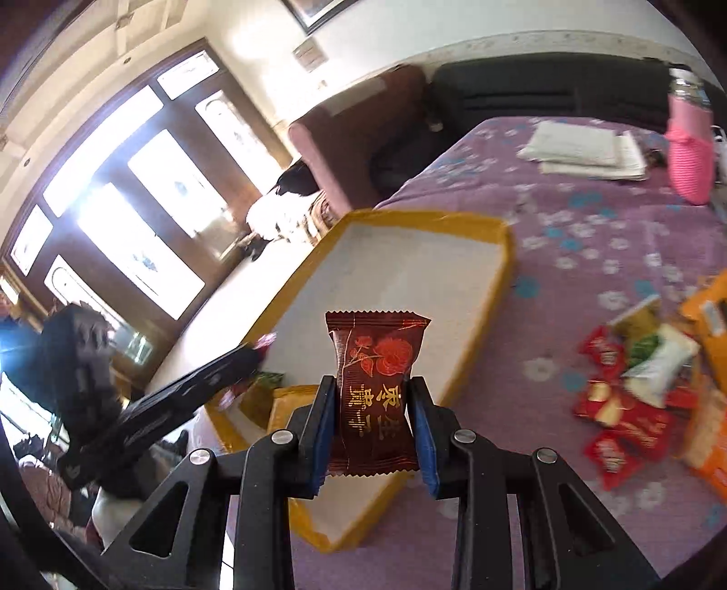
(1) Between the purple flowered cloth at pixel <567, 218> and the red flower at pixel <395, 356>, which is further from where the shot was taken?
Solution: Farther: the purple flowered cloth
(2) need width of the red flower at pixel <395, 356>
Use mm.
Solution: 14mm
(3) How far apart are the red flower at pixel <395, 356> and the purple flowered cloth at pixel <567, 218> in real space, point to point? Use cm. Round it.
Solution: Looks like 29cm.
